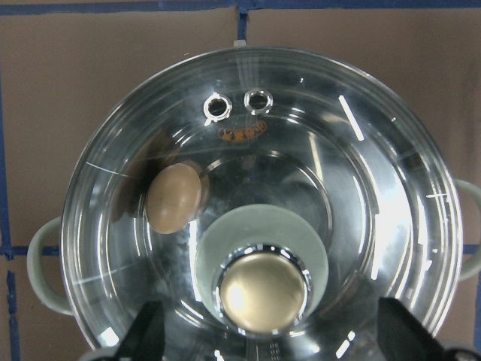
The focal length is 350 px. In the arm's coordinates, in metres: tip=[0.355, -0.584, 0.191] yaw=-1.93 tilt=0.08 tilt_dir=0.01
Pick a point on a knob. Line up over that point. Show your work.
Knob: pixel (264, 292)
Spot straight below the gripper: (268, 308)
Error right in the picture ~ -0.002 m
Error up in the picture ~ 0.012 m
Picture right, in the arm's axes = (cos(yaw), sin(yaw)) = (cos(-1.93), sin(-1.93)) = (-0.352, -0.936)
Picture up, in the arm's axes = (-sin(yaw), cos(yaw)) = (0.936, -0.352)
Move = error right * picture right + error up * picture up = -0.002 * (-0.352, -0.936) + 0.012 * (0.936, -0.352) = (0.012, -0.002) m
Target = tip + move = (0.355, -0.584) + (0.012, -0.002) = (0.367, -0.586) m
Length of the move = sqrt(0.012**2 + (-0.002)**2) = 0.012 m
Lined up before moving (within 0.02 m)? 0.012 < 0.02, so yes
